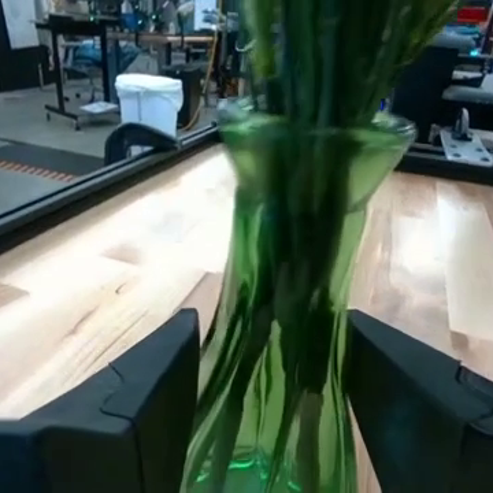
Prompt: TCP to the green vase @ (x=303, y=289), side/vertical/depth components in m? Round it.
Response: 0.00 right, 0.02 up and 0.02 back

